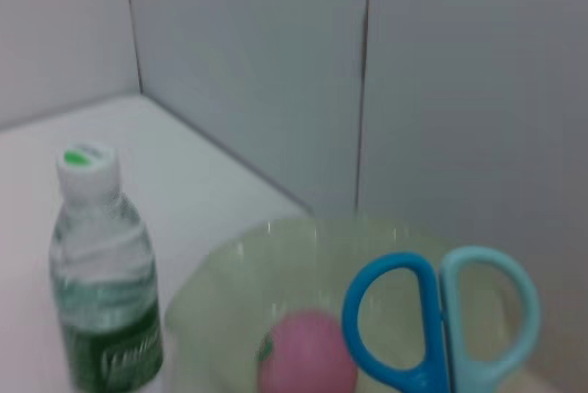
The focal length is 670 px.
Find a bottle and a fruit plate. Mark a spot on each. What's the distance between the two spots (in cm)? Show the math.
Bottle: at (104, 291), depth ≈ 37.8 cm
Fruit plate: at (212, 291), depth ≈ 46.5 cm
Gap in the image plane ≈ 5.5 cm
Depth gap = 46.5 - 37.8 = 8.7 cm
Distance = sqrt(gap in the image plane^2 + depth gap^2) = sqrt(5.5^2 + 8.7^2) = 10.3 cm
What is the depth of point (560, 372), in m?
0.446
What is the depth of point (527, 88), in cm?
40.1
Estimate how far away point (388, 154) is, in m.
0.517
